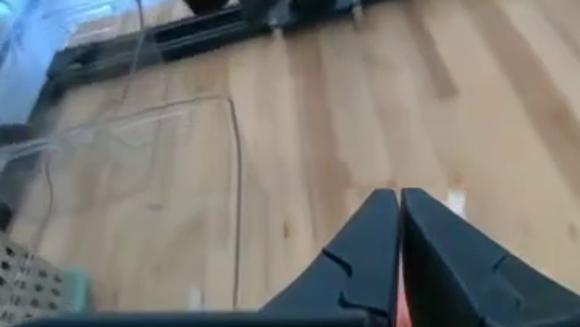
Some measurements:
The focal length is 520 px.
**Question:** am i right that point x=26, y=133 is further from camera than point x=285, y=237
(yes/no)
**Answer:** Yes.

**Question:** depth of point x=546, y=167
**Answer:** 423 mm.

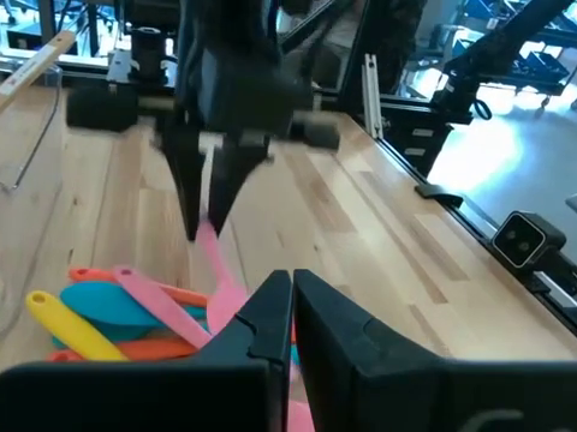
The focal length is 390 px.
**Question:** am i right that point x=350, y=192 is further from camera than point x=444, y=41
(yes/no)
**Answer:** No.

**Question:** depth of point x=250, y=95
**Answer:** 202 mm.

